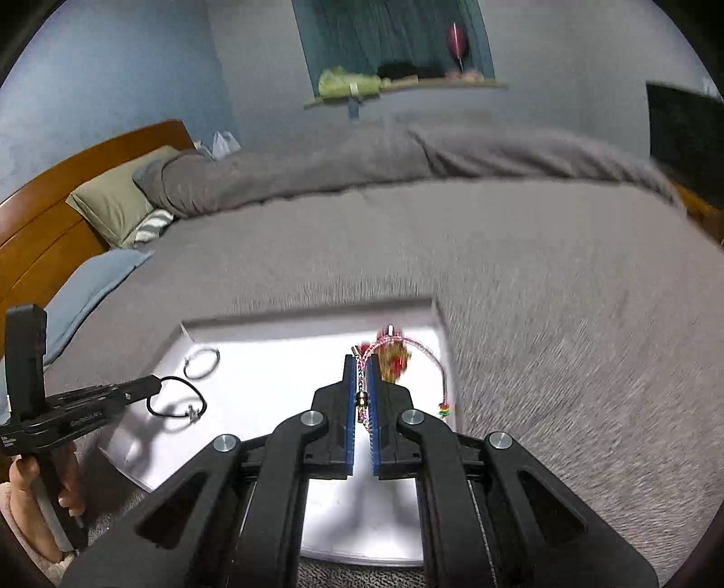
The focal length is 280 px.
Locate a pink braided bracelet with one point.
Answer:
[391, 339]

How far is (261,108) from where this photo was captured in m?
1.84

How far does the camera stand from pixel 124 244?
781 mm

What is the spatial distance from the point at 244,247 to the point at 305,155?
38.0 cm

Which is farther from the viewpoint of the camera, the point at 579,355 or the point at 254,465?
the point at 579,355

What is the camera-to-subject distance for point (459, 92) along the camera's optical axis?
1.58m

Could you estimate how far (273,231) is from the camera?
1.770ft

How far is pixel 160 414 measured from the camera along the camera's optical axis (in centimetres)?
21.0

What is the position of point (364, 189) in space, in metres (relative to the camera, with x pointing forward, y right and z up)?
(0.633, 0.014, 0.258)

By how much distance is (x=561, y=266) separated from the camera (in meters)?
0.26

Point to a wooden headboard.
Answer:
(54,217)

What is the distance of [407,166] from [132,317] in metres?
0.67

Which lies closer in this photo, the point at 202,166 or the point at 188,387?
the point at 188,387

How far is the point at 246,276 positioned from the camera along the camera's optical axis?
40.9 cm

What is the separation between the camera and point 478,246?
0.34 meters

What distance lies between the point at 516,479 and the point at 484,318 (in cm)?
19.7

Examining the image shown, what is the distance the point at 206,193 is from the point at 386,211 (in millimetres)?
689

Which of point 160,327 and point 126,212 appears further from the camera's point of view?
point 126,212

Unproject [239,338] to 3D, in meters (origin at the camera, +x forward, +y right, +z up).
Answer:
(0.278, -0.127, -0.044)
